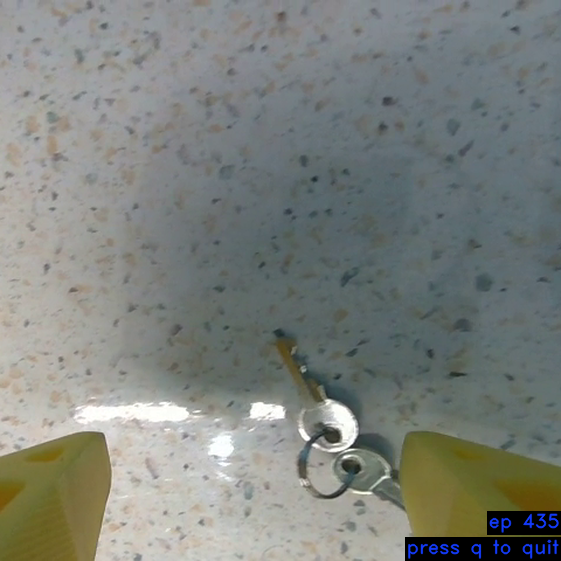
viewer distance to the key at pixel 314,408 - 4.4 inches.
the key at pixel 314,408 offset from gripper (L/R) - 0.6 inches right.
